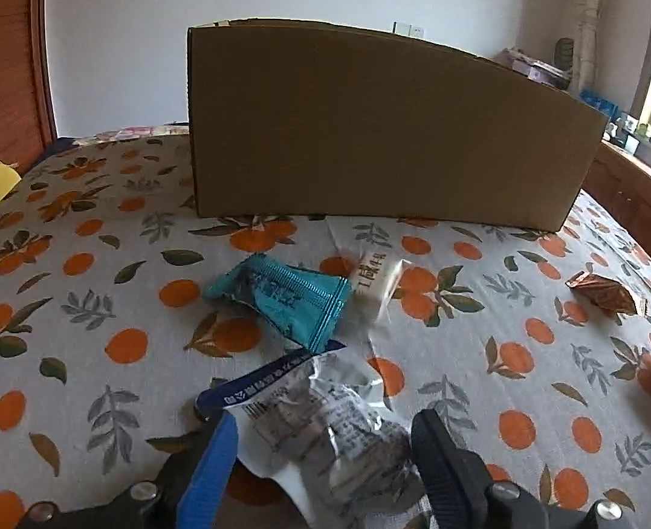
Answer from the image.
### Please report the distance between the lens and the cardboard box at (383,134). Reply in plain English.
The cardboard box at (383,134) appears at a camera distance of 0.21 meters.

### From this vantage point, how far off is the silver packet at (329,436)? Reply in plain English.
The estimated depth of the silver packet at (329,436) from the camera is 0.10 meters.

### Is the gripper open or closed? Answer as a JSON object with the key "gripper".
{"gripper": "open"}

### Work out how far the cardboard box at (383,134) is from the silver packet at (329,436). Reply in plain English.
The distance of the cardboard box at (383,134) from the silver packet at (329,436) is about 0.17 meters.

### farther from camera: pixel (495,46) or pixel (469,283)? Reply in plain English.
Depth comparison of pixel (495,46) and pixel (469,283): the farther is pixel (495,46).

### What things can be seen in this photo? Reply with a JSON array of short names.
["brown cardboard box", "teal packet", "white packet", "crumpled silver and blue wrapper", "shiny copper-coloured wrapper", "fruit-and-leaf patterned cloth", "gripper fingers", "wall switches or sockets"]

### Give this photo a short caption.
Gripper reaching among small wrappers on a patterned cloth

